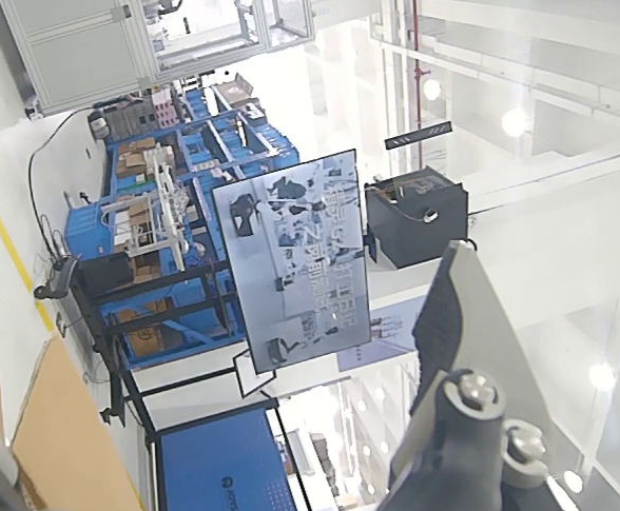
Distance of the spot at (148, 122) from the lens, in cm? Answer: 610.3 cm
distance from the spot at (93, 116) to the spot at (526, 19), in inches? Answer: 187.0 in
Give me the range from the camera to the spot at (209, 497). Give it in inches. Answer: 143.3 in
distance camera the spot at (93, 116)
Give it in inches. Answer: 215.2 in
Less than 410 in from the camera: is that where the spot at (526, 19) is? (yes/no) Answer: yes
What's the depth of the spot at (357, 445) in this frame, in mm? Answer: 6649 mm
